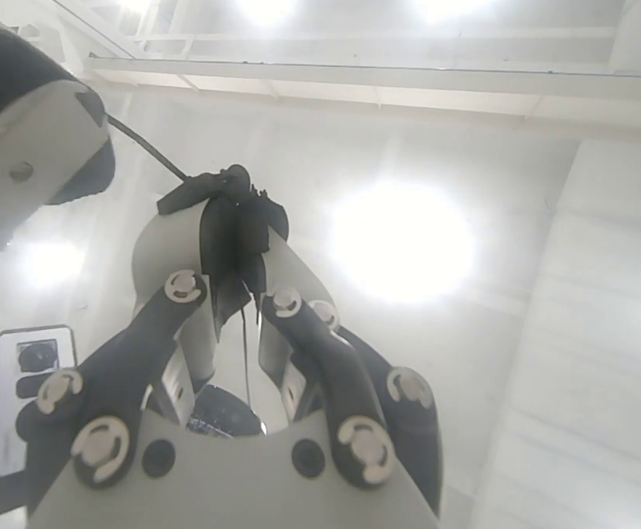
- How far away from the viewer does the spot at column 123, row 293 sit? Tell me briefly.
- 3.46m or so.
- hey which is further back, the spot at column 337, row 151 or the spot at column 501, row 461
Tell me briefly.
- Probably the spot at column 337, row 151.
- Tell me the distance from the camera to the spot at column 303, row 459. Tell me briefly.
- About 0.07m from the camera.
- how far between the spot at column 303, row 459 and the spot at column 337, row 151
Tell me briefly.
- Approximately 2.95m.
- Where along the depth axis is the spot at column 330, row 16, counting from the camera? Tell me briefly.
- Roughly 2.71m.
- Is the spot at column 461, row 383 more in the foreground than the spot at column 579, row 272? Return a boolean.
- false
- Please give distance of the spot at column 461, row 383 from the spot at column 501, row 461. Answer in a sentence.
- The distance is about 0.44m.
